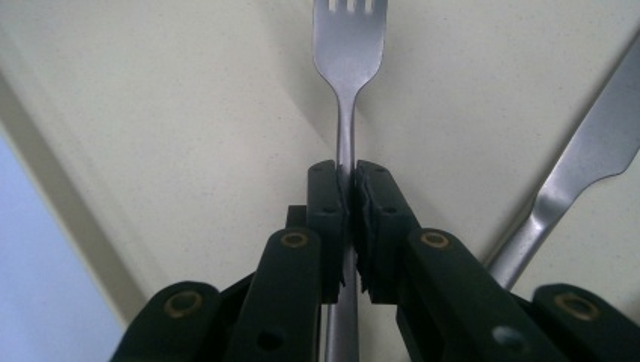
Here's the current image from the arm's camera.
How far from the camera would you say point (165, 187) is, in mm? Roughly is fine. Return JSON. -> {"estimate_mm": 131}
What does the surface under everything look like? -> It is a smooth, pale cream surface with faint speckles.
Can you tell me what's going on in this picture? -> A black gripper has its fingers on either side of a metal fork's handle, with a metal knife lying off to the right.
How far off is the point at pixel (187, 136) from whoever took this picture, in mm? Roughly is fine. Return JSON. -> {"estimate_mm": 133}
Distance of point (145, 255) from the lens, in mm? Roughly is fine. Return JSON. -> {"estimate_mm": 128}
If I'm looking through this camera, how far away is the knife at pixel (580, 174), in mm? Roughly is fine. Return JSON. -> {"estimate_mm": 117}
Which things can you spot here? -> A fork, a knife and black gripper fingers.
